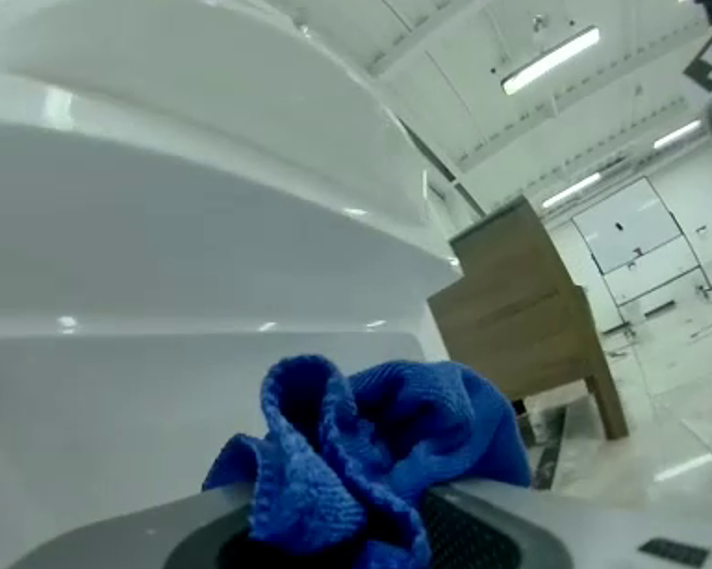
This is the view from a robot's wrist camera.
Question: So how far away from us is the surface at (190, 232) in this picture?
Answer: 8.2 cm.

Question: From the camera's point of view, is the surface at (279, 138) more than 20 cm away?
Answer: No.

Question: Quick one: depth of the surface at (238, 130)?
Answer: 8.7 cm.

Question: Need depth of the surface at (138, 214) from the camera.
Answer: 6.9 cm.

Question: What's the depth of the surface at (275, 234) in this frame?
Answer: 10.2 cm.

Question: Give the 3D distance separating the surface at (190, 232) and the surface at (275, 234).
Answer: 3.0 cm.

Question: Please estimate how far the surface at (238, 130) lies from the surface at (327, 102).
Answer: 3.9 cm.

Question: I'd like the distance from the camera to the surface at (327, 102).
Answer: 10.5 cm.

